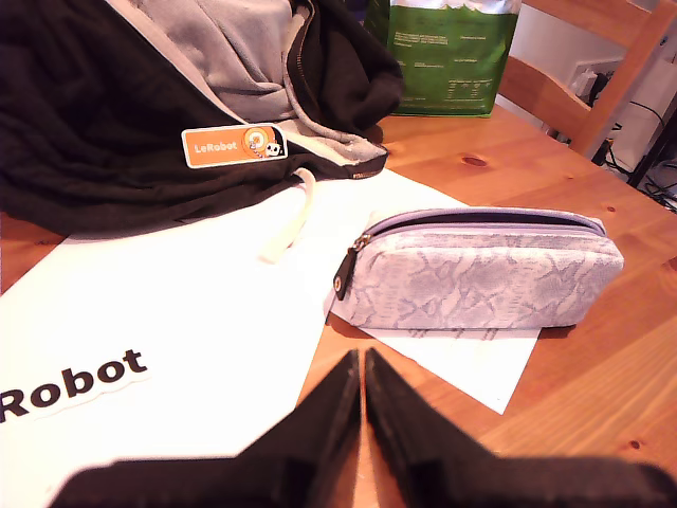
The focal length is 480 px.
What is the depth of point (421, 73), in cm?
58.4
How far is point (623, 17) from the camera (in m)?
0.64
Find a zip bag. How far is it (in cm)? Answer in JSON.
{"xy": [482, 271], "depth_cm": 30.7}
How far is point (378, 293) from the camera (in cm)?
31.4
